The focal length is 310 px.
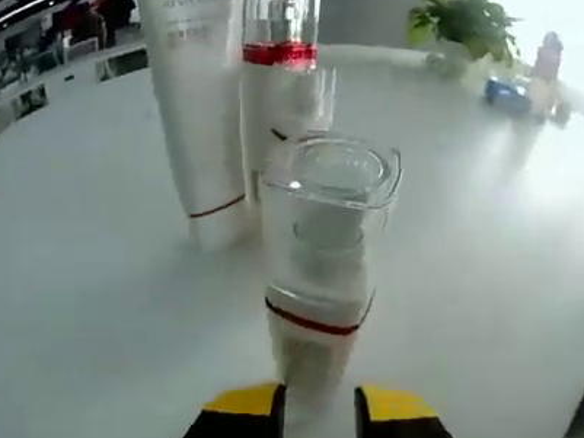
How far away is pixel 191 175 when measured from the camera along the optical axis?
0.180 meters

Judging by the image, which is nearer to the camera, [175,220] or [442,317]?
[442,317]

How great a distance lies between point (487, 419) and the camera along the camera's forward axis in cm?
11.6

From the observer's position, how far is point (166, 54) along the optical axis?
129mm

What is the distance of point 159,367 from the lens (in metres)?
0.146

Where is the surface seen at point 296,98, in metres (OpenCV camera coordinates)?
(0.001, -0.062, 0.151)

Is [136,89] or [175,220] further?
[136,89]

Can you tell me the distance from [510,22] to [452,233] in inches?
36.38

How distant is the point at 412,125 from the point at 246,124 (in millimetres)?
322

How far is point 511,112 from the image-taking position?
1.976 feet

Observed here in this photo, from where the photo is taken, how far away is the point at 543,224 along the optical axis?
0.826ft

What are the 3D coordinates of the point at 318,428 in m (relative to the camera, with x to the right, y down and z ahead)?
(0.011, 0.100, 0.123)

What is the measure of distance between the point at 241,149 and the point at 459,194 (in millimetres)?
224

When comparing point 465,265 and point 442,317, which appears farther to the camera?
point 465,265

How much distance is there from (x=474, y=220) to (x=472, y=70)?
2.390 ft

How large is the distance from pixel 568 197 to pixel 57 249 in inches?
23.79

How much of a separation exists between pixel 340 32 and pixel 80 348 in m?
3.171

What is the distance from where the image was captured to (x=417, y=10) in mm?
782

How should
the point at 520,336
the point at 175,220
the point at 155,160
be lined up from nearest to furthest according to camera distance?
the point at 520,336
the point at 175,220
the point at 155,160

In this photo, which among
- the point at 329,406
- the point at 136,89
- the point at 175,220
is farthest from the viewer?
the point at 136,89

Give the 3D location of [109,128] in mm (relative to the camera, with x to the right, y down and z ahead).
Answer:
(-284, -144, 405)

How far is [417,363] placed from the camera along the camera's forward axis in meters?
0.149

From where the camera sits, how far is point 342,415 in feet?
0.421
